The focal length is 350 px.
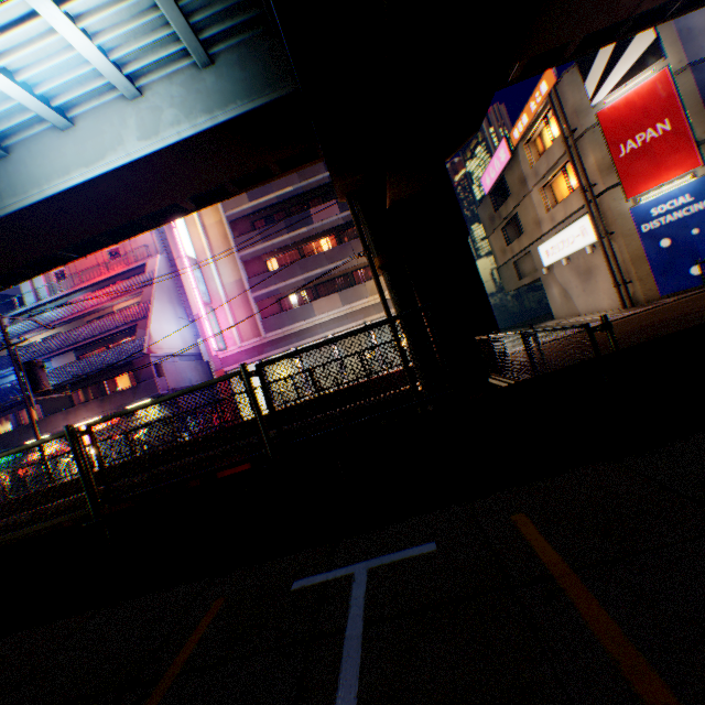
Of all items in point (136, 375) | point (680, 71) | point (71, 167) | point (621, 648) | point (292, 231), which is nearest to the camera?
point (621, 648)

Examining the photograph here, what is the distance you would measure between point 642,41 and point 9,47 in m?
21.5

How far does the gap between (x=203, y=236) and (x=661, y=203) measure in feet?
87.9

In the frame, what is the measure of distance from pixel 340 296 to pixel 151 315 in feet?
50.7

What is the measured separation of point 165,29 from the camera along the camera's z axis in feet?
22.9

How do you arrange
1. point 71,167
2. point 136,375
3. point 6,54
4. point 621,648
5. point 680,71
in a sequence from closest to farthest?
point 621,648
point 6,54
point 71,167
point 680,71
point 136,375

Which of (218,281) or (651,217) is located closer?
(651,217)

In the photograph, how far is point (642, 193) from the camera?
15836 millimetres

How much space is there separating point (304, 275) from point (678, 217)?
20258 millimetres

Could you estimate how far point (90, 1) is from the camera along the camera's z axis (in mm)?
6191

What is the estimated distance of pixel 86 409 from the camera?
2650cm

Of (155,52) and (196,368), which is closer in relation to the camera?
(155,52)

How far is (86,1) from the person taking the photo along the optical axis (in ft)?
19.9

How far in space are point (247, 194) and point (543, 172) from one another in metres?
19.7

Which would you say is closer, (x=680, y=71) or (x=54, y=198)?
(x=54, y=198)

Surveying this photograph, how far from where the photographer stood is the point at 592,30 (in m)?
8.77

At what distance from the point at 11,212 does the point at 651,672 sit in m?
12.4

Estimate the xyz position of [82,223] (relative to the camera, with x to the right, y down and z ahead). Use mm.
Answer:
(-7264, -3477, 9469)

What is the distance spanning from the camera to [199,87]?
7738 millimetres

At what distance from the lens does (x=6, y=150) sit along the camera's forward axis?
8219mm

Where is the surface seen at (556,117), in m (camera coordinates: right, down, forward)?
(10.42, -11.99, 17.97)

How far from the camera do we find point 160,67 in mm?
7746

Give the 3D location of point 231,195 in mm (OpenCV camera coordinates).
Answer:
(-4537, -5904, 13258)
